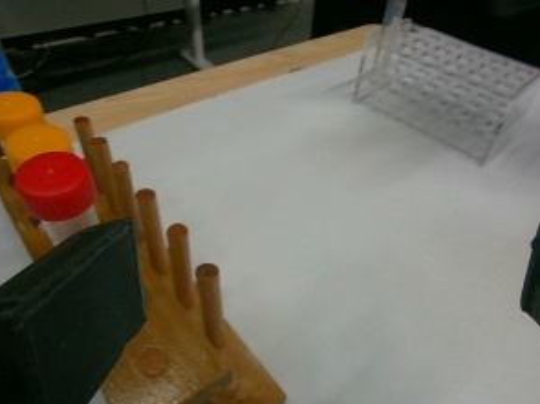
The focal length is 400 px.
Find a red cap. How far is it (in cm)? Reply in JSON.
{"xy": [54, 178], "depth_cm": 12.0}
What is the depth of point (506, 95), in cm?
32.9
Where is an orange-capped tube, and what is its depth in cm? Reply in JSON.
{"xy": [10, 110], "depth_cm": 15.3}
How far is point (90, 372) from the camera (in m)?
0.070
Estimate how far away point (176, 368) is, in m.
0.129
